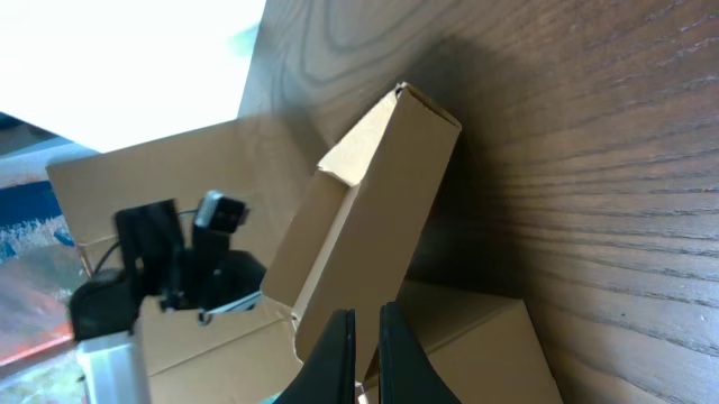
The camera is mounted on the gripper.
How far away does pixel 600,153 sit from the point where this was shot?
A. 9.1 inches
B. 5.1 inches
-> B
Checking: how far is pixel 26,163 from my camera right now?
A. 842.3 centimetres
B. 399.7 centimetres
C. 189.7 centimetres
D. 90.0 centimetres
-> D
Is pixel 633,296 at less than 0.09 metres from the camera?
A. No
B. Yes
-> A
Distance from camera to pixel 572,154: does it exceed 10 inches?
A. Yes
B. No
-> B
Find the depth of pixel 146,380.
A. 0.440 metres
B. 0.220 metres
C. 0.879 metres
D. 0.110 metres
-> A
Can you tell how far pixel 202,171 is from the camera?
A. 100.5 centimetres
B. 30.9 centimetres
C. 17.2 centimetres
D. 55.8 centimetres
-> A
